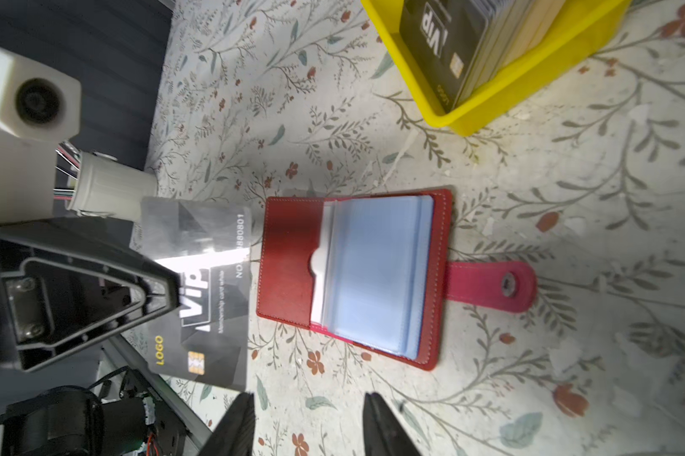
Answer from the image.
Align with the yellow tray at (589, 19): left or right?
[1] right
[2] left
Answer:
[1] right
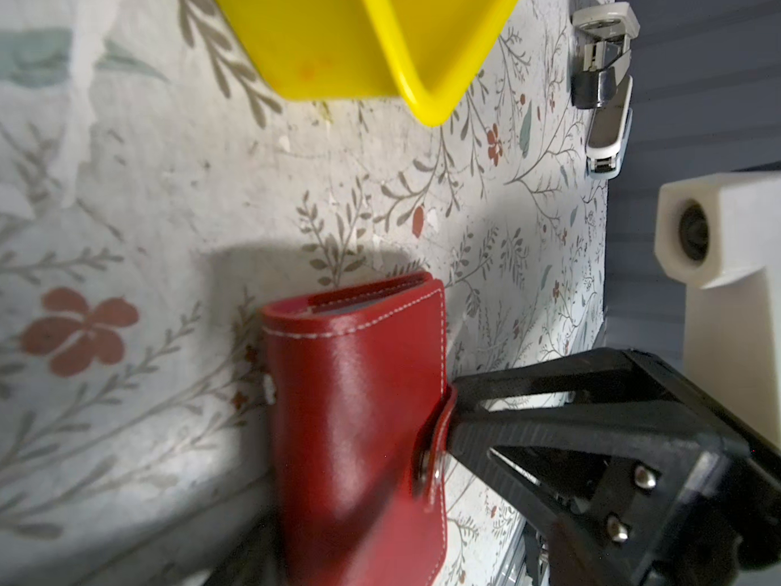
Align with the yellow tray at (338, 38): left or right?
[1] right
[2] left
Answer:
[2] left
